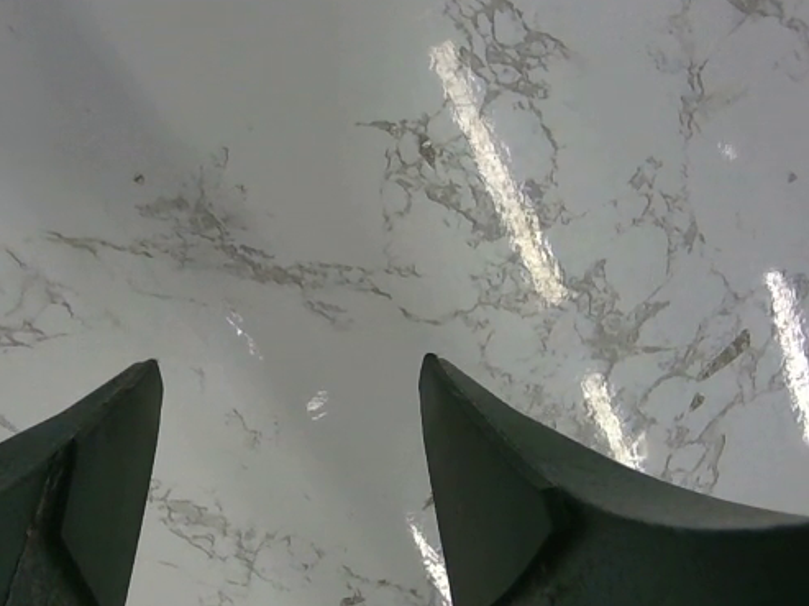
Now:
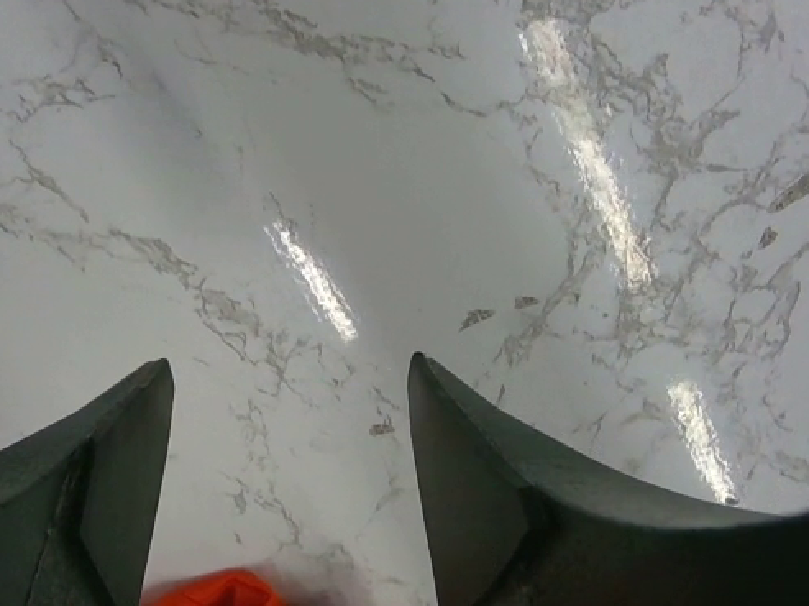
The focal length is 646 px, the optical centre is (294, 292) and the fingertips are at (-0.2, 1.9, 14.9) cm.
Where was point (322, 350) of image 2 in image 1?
[291, 540]
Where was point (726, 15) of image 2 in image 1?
[654, 224]
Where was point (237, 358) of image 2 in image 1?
[205, 557]
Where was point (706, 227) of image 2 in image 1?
[644, 398]
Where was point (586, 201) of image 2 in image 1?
[537, 387]
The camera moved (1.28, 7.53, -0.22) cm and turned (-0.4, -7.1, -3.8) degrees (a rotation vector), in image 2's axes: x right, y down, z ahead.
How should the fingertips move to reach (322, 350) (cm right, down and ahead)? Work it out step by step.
Same point in image 1: (291, 540)
Lens distortion: small
Without the rotation = (291, 540) rotated by (0.4, 7.1, 3.8) degrees = (355, 538)
Parallax in y = 538 − 350 = 188 px
Pixels from centre = 538 − 292 = 246 px
Depth = (focal length × move down − pixels from centre × move ahead) ÷ parallax = (646 × 7.53 − 246 × (-0.22)) ÷ 188 = (4864.38 − (-54.12)) ÷ 188 = 4918.5 ÷ 188 = 26.2 cm
Right of the camera = (x − centre x) × depth ÷ focal length = (322 − 294) × 26.2 ÷ 646 = 1.1 cm
Down from the camera = (y − centre y) × depth ÷ focal length = (350 − 292) × 26.2 ÷ 646 = 2.4 cm
Offset = (right, down, depth) − fingertips = (1.1, 2.4, 26.2) − (-0.2, 1.9, 14.9) = (1.3, 0.5, 11.3) cm
Is that point where the fingertips would close? no
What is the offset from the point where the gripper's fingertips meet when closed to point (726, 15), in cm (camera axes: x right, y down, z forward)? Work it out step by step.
Same point in image 1: (654, 224)
Lens distortion: small
Without the rotation = (654, 224) rotated by (0.4, 7.1, 3.8) degrees = (772, 242)
Parallax in y = 242 − 15 = 227 px
Pixels from centre = 242 − 292 = -50 px
Depth = (focal length × move down − pixels from centre × move ahead) ÷ parallax = (646 × 7.53 − (-50) × (-0.22)) ÷ 227 = (4864.38 − 11) ÷ 227 = 4853.38 ÷ 227 = 21.4 cm
Right of the camera ≈ 14.5 cm
Down from the camera ≈ -9.3 cm
Offset = (right, down, depth) − fingertips = (14.5, -9.3, 21.4) − (-0.2, 1.9, 14.9) = (14.7, -11.2, 6.5) cm
Is that point where the fingertips would close? no
